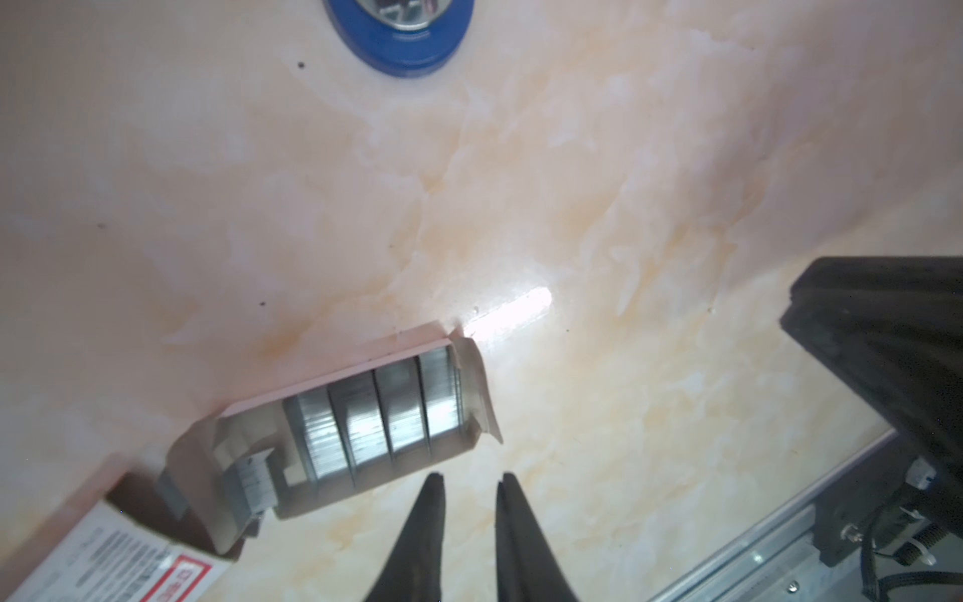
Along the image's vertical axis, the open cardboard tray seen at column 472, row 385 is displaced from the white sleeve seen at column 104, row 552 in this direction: up.
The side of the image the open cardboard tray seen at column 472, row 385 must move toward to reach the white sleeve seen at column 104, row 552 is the left.
